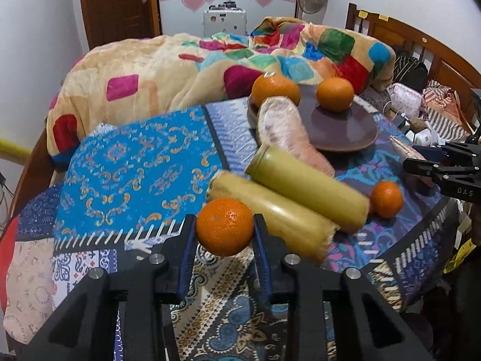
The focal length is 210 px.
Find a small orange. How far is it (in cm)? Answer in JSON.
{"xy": [225, 223], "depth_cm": 10.1}
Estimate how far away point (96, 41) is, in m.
1.80
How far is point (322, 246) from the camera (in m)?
0.12
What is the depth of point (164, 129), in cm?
27.0
